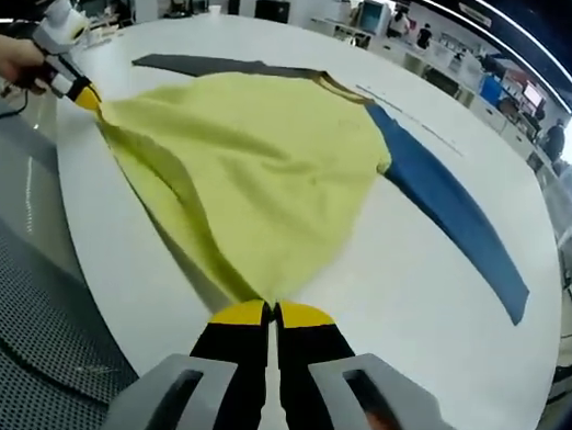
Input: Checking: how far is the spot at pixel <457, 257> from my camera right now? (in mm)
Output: 212 mm
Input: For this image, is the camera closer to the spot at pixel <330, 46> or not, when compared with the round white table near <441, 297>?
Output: Nope
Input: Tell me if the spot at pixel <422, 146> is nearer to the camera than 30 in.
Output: Yep
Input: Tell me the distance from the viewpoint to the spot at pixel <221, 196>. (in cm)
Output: 20.2 cm
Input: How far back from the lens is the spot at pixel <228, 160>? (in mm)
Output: 229 mm
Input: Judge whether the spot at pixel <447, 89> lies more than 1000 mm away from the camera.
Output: Yep
